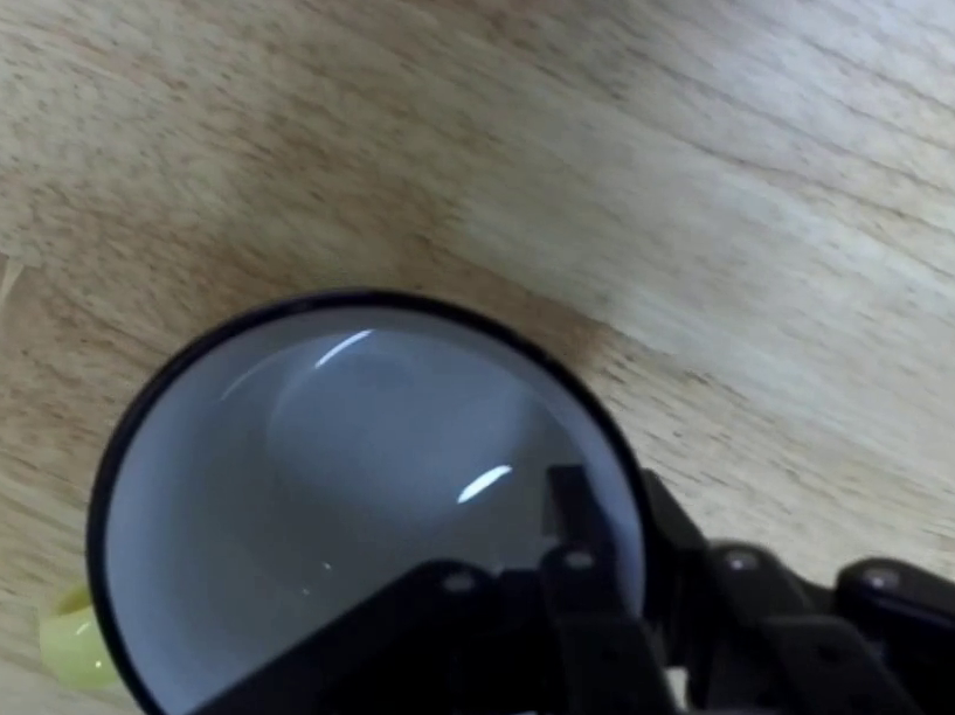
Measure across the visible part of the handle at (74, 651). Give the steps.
Real size ~ 2.7 cm
Edge pixels: (57, 602), (88, 689)
Apparent size = sqrt((88 - 57)**2 + (689 - 602)**2) = 92 px
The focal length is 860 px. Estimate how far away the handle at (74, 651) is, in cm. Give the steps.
Distance = focal length * real size / apparent size = 860 * 2.7 / 92 = 25.2 cm
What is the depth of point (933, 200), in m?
0.22
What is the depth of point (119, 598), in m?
0.15
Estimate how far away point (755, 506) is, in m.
0.24
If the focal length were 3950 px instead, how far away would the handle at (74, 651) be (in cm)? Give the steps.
Distance = focal length * real size / apparent size = 3950 * 2.7 / 92 = 115.9 cm
